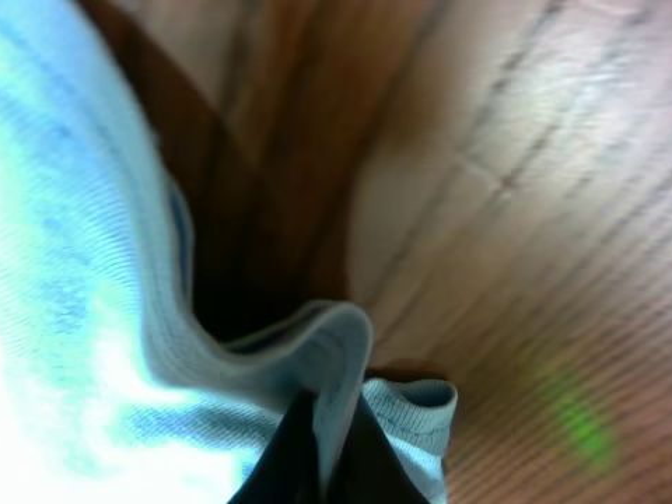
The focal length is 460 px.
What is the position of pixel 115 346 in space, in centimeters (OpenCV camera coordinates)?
(-3.8, 1.6, 7.7)

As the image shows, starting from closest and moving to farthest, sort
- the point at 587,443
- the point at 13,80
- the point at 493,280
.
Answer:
the point at 13,80, the point at 493,280, the point at 587,443

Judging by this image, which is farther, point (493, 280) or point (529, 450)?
point (529, 450)

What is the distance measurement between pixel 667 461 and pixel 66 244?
0.454ft

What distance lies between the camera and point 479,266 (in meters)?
0.074

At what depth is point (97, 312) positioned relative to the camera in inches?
2.90

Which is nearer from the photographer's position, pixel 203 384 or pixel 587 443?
pixel 203 384

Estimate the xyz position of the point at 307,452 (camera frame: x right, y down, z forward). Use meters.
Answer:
(-0.004, 0.029, 0.067)

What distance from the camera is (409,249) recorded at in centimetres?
7.2

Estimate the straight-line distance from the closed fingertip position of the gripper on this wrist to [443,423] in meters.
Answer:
0.025

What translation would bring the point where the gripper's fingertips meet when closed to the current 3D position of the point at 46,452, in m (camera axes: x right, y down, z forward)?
(-0.065, 0.012, 0.008)

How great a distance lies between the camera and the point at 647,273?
7.4cm

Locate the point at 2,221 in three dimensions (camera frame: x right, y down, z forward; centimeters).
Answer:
(-4.9, -0.4, 6.5)

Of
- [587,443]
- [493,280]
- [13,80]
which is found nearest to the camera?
[13,80]

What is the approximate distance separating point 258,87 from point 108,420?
7.4cm

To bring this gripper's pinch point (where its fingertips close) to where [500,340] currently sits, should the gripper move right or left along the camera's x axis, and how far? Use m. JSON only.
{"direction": "right", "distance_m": 0.032}

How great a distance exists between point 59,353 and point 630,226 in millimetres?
97

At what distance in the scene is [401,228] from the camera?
0.069 meters

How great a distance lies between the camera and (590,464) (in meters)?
0.112

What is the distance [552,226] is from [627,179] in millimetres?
11

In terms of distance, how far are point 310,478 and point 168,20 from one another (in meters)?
0.060

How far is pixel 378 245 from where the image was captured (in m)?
0.072

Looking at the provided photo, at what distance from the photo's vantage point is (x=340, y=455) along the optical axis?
6.7 cm

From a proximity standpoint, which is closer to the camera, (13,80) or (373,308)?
(13,80)

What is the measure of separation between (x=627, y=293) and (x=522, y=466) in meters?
0.060

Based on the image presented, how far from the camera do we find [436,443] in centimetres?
10.1
